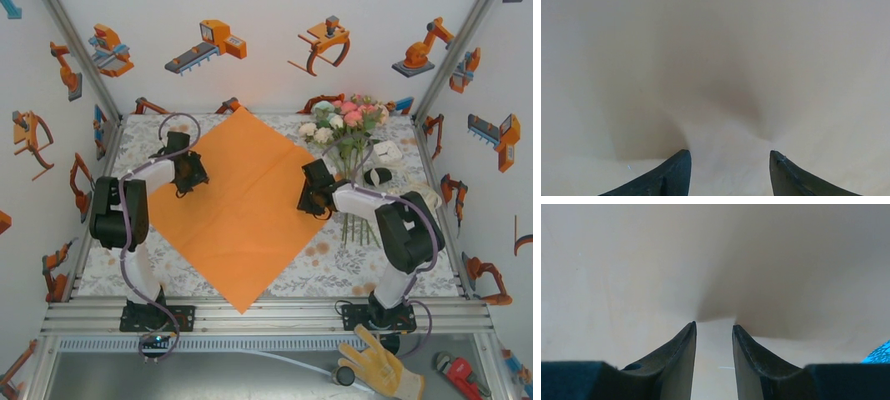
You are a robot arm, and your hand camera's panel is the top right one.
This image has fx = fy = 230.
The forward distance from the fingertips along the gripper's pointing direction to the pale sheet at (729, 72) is 3 centimeters.
